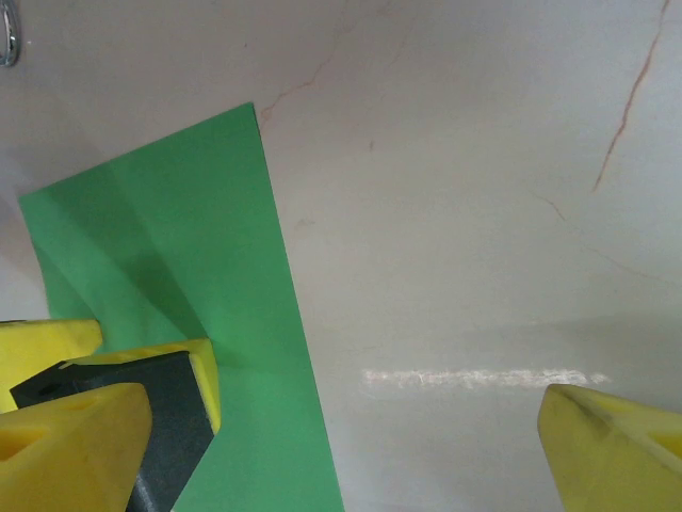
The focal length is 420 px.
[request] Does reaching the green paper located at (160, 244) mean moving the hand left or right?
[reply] left
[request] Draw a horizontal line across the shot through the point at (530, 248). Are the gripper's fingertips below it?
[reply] yes
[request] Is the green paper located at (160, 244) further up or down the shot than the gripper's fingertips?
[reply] up
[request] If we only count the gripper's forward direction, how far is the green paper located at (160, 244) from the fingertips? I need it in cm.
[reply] 10.3
